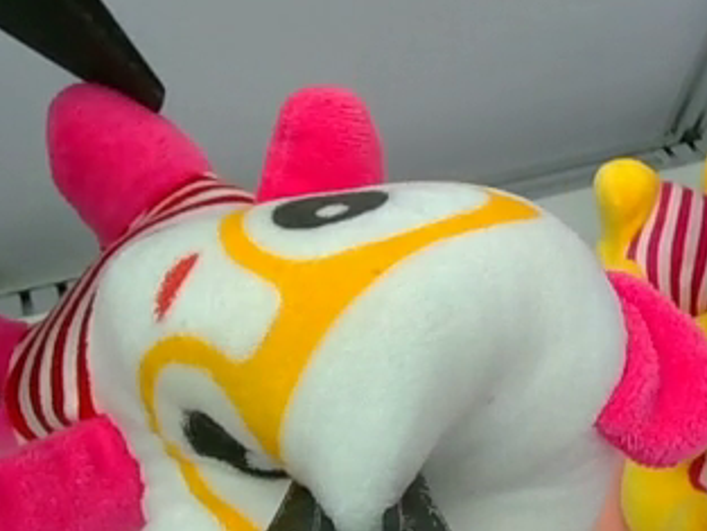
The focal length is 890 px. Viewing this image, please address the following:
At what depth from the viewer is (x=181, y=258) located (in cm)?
15.1

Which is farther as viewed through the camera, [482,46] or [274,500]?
[482,46]

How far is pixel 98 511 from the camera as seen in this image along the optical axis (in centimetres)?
17.7

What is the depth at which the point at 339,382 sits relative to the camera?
0.117 m

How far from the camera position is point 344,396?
116mm

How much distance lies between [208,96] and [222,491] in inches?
23.66

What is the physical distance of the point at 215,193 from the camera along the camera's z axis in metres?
0.217

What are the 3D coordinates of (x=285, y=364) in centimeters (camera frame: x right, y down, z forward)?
(-0.9, 1.4, 12.3)

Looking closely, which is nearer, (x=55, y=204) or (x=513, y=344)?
(x=513, y=344)

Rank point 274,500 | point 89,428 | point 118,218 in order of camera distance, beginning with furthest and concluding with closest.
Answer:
point 118,218 → point 89,428 → point 274,500

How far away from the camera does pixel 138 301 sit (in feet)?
0.500

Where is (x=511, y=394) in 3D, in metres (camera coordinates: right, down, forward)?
(0.024, 0.019, 0.131)

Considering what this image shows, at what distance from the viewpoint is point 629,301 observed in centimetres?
15.2

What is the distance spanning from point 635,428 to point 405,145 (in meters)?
0.708

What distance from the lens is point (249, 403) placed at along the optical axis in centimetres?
12.6

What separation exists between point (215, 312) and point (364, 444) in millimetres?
36

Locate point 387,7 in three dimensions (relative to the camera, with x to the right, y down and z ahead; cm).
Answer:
(2.7, -20.0, 71.4)

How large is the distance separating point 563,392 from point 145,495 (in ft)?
0.274

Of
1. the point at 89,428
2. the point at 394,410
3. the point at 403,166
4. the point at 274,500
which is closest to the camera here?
the point at 394,410

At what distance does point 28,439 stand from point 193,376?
0.273 ft

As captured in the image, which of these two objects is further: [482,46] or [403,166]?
[403,166]

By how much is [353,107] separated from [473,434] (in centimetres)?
9.5

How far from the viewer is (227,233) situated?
0.496 ft
